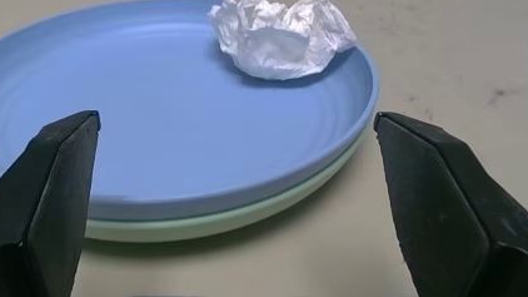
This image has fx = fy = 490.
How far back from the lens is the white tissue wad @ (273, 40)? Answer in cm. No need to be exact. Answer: 24
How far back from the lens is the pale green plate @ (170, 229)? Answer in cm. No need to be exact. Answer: 16
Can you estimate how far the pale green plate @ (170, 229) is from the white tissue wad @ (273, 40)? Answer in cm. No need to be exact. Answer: 11
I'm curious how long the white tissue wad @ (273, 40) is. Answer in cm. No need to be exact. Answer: 7
